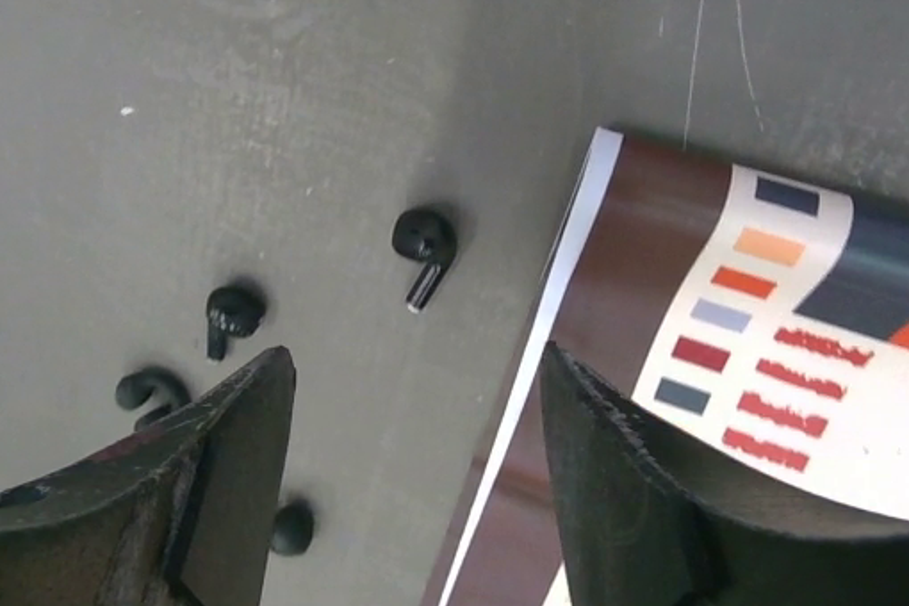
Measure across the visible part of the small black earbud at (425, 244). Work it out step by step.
Actual span ≈ 2.4 cm
Opposite edges: (416, 208), (436, 288)
Span in the image = √((436 − 416)² + (288 − 208)²) = 82 px
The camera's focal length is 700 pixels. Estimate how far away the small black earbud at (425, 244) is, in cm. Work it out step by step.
Distance from the camera = focal length × actual span / span in the image = 700 × 2.4 / 82 = 20.5 cm
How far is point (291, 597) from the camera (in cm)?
26.5
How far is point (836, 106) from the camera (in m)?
0.16
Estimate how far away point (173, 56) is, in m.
0.20
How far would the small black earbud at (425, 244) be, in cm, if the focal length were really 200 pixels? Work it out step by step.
Distance from the camera = focal length × actual span / span in the image = 200 × 2.4 / 82 = 5.9 cm
